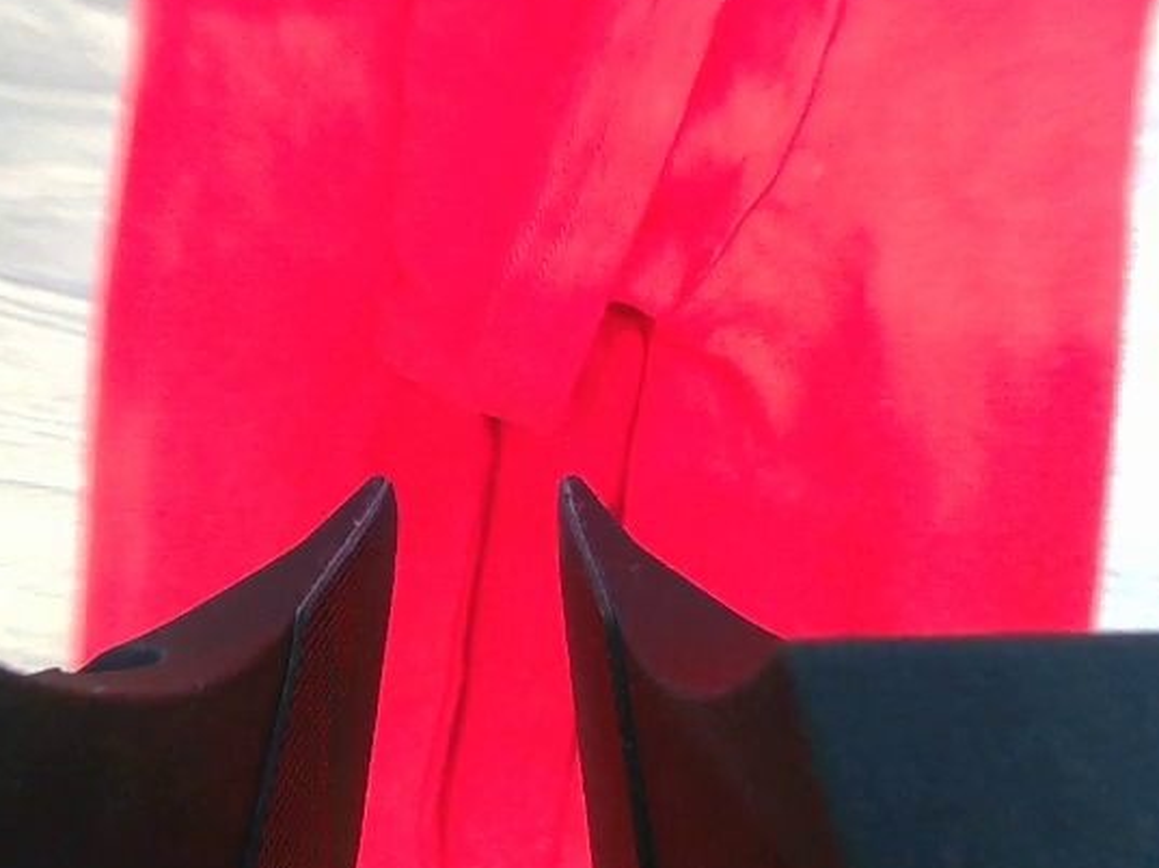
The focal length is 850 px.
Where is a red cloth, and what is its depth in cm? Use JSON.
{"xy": [689, 186], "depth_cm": 18.6}
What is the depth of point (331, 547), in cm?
11.2
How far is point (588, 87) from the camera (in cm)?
18.9
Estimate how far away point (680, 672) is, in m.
0.070
